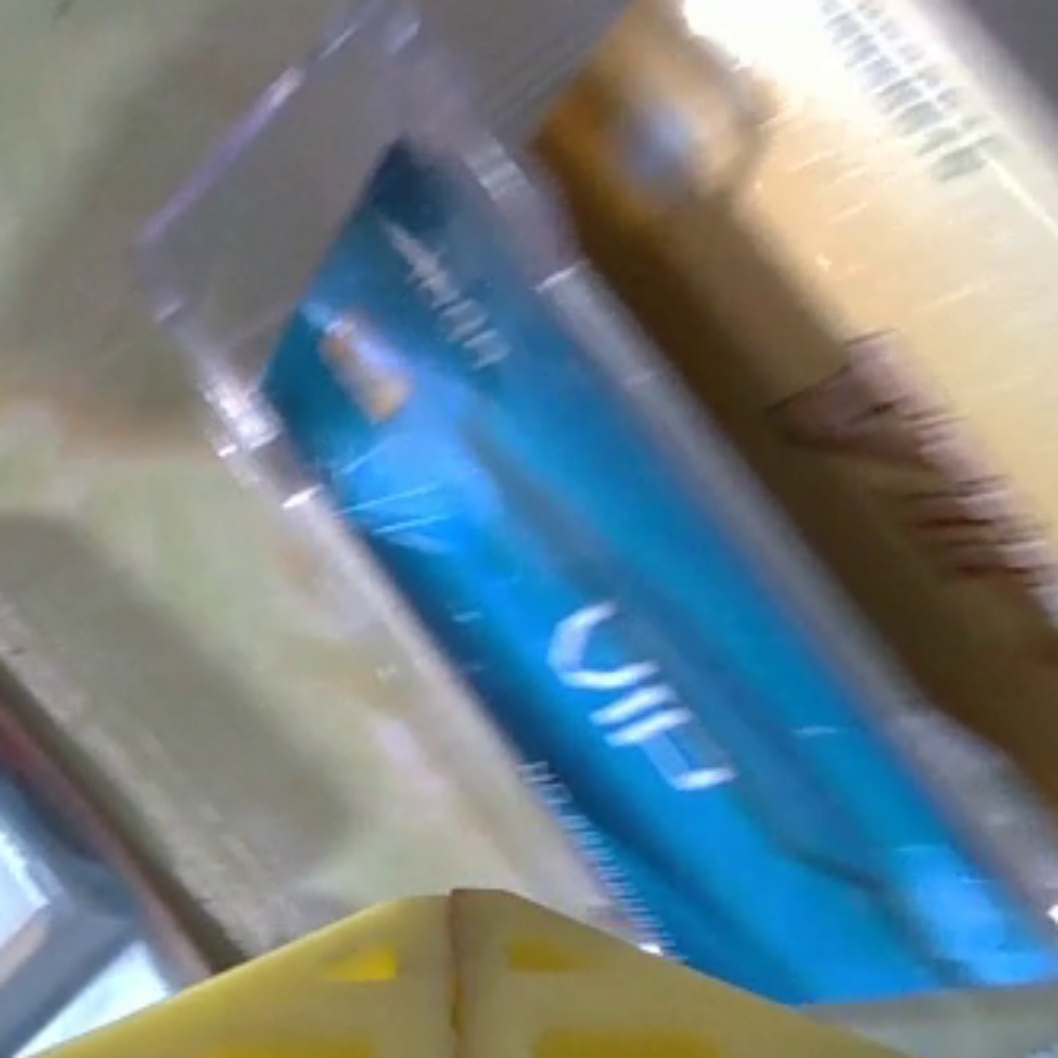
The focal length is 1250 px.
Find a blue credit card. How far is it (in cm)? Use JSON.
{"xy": [552, 546], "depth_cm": 12.2}
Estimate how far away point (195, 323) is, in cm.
16.1
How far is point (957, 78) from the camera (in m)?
0.090
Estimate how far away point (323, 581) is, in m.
0.159
